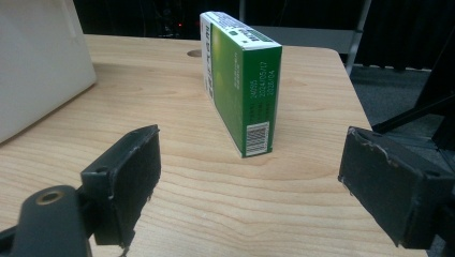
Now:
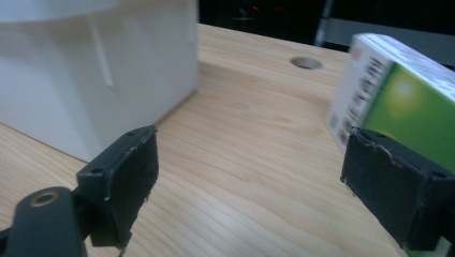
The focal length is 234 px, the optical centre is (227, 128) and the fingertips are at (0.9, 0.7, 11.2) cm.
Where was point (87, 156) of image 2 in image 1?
out of view
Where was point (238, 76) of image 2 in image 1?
[138, 69]
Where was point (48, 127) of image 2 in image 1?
out of view
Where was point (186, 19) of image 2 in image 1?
[63, 18]
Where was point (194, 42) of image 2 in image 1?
[80, 39]
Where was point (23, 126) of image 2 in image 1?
out of view
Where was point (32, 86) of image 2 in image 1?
out of view
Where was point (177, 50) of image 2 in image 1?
[60, 44]
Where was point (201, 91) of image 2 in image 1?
[100, 84]
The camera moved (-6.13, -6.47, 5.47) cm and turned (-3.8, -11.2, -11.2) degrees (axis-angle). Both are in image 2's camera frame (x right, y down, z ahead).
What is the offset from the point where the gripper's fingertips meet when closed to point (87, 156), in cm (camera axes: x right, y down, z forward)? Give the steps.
In image 1: out of view, so can't triangulate
Depth ≈ 18.3 cm
Right of the camera = (x − centre x) × depth / focal length = (87 − 227) × 18.3 / 234 = -10.9 cm
Down from the camera = (y − centre y) × depth / focal length = (156 − 128) × 18.3 / 234 = 2.2 cm
Offset = (right, down, depth) − fingertips = (-10.9, 2.2, 18.3) − (0.9, 0.7, 11.2) = (-11.8, 1.5, 7.1) cm
Between the fingers? no
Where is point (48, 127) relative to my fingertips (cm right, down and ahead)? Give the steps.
In image 1: out of view, so can't triangulate
Depth ≈ 18.1 cm
Right of the camera = (x − centre x) × depth / focal length = (48 − 227) × 18.1 / 234 = -13.8 cm
Down from the camera = (y − centre y) × depth / focal length = (127 − 128) × 18.1 / 234 = -0.1 cm
Offset = (right, down, depth) − fingertips = (-13.8, -0.1, 18.1) − (0.9, 0.7, 11.2) = (-14.7, -0.8, 6.9) cm
Between the fingers? no
